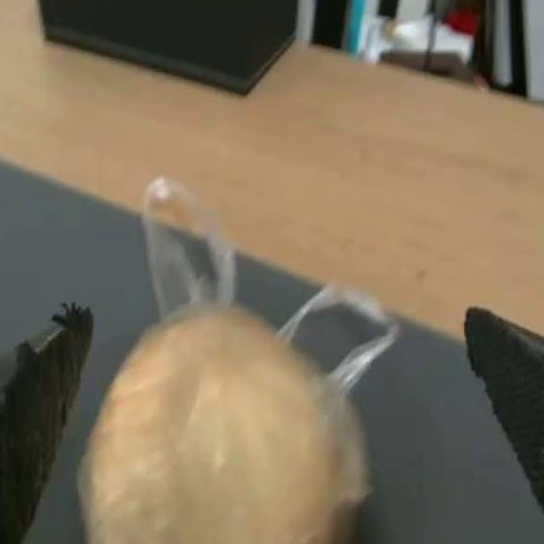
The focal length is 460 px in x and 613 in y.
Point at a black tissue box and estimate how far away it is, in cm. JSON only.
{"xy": [210, 31], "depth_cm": 35.4}
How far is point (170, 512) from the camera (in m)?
0.11
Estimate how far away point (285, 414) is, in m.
0.12
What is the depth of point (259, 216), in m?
0.25
